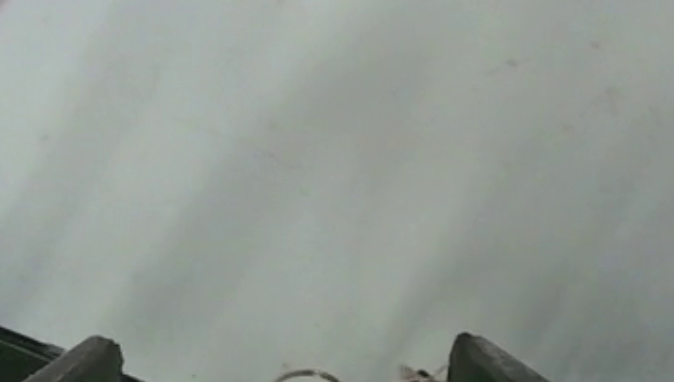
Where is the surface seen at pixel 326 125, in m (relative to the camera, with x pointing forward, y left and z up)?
(0.526, 0.008, 0.042)

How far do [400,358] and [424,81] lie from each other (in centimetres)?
17.7

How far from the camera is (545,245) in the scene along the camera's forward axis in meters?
0.430

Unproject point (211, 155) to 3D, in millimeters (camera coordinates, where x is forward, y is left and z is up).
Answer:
(554, 86, 24)

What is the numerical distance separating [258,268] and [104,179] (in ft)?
0.529

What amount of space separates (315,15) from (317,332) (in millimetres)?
233

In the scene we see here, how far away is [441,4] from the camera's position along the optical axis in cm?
53.5

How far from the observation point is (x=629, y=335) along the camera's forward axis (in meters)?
0.391

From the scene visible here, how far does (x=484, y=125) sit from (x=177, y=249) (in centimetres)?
21.0

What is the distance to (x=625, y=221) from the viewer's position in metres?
0.419

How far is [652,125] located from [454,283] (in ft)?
0.433

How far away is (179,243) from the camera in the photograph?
528 millimetres

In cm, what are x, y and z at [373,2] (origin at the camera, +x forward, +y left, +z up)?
(55.9, -2.4, 12.6)

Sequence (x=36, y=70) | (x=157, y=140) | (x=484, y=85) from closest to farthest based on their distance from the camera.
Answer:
(x=484, y=85) → (x=157, y=140) → (x=36, y=70)

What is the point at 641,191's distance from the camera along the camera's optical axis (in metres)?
0.424

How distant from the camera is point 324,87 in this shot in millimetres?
541

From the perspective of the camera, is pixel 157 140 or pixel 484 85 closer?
pixel 484 85

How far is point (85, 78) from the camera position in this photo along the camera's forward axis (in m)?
0.649

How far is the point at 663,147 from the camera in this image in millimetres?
430

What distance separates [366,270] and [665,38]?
0.207m

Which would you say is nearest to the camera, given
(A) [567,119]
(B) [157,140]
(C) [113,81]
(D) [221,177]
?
(A) [567,119]

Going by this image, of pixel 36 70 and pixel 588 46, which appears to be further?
pixel 36 70

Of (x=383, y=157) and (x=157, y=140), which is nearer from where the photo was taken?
(x=383, y=157)
